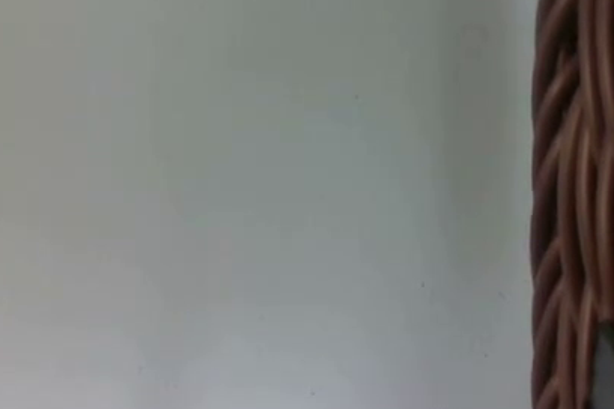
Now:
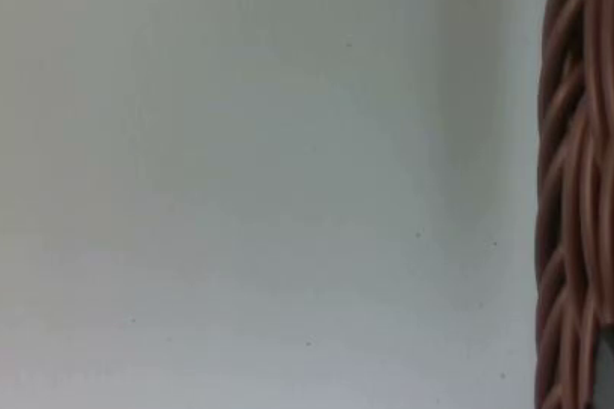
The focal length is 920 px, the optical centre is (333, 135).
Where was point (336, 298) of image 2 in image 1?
[338, 338]
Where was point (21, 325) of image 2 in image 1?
[24, 364]
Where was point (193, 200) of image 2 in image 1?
[196, 240]
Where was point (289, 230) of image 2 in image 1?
[292, 270]
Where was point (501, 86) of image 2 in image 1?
[503, 127]
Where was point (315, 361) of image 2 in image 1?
[316, 402]
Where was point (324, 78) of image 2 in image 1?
[327, 119]
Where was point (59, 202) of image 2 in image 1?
[64, 241]
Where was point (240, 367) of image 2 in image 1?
[241, 407]
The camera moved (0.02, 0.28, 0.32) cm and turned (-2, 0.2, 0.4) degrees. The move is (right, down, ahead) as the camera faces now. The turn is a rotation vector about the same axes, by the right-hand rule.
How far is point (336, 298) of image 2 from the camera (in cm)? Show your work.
Match in image 1: (338, 338)
Lens distortion: small
Without the rotation = (338, 338) rotated by (2, -0.2, -0.4) degrees = (336, 305)
Parallax in y = 305 - 298 = 7 px, too small to triangulate
Depth by eye ≈ 32.8 cm
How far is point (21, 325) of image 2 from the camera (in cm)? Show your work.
Match in image 1: (24, 364)
Lens distortion: small
Without the rotation = (24, 364) rotated by (2, -0.2, -0.4) degrees = (24, 333)
Parallax in y = 333 - 325 = 8 px, too small to triangulate
Depth by eye ≈ 28.1 cm
